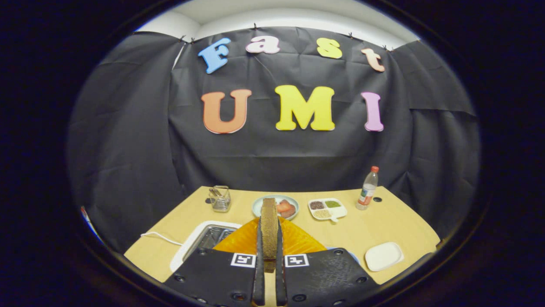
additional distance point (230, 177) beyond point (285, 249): 751mm
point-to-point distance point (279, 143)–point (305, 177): 284mm
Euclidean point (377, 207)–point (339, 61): 1051mm
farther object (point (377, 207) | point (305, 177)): Point (305, 177)
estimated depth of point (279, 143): 801mm
